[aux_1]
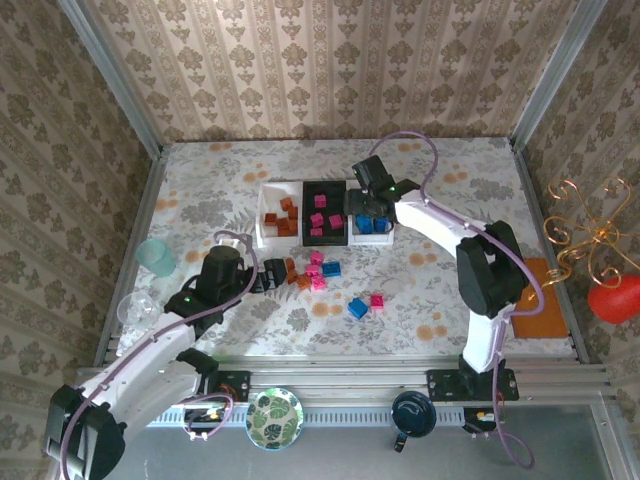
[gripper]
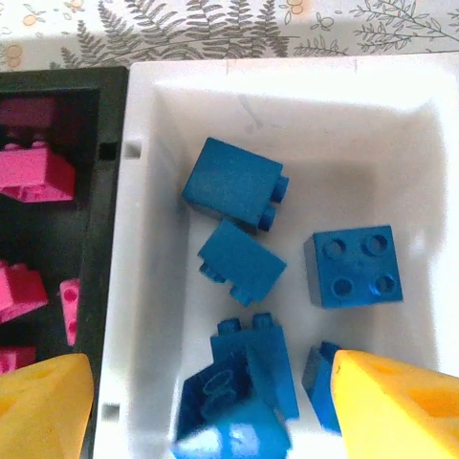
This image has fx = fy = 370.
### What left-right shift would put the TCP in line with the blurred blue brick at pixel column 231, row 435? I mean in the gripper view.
right 7 millimeters

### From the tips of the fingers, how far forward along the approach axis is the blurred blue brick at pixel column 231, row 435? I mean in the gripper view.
11 millimeters

